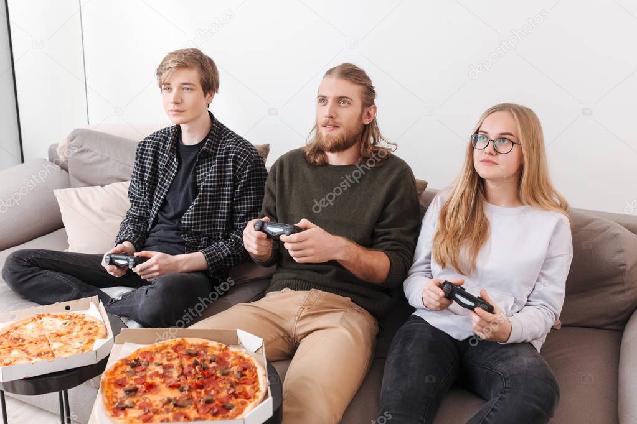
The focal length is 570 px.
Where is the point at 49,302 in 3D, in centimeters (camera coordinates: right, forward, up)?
(-95, 202, -32)

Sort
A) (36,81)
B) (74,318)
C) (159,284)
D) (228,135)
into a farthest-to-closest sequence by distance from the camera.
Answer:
(36,81), (228,135), (159,284), (74,318)

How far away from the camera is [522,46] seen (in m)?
2.31

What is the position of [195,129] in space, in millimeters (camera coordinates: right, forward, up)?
(-469, 2162, 316)

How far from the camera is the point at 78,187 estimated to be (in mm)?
2572

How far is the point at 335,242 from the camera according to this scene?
172 centimetres

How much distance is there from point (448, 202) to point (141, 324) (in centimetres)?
107

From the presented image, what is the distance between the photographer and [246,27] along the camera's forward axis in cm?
285

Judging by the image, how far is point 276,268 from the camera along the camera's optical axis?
80.6 inches

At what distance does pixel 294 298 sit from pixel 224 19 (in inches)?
67.2

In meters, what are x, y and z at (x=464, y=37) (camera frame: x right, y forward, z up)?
(0.62, 2.40, 0.74)

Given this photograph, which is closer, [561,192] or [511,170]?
[511,170]

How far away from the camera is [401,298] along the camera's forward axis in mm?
2057

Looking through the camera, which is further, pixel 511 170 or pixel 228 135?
pixel 228 135

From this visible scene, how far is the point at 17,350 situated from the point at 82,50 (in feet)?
8.17

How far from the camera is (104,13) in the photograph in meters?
3.24

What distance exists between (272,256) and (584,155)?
1.36 metres

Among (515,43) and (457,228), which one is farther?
(515,43)

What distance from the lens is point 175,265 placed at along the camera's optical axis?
6.48 ft

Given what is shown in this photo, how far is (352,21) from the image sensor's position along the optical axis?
260 centimetres

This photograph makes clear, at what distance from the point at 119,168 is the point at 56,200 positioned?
357mm

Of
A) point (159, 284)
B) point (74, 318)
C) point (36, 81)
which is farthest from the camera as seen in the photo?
point (36, 81)

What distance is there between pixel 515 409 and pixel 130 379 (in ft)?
2.96
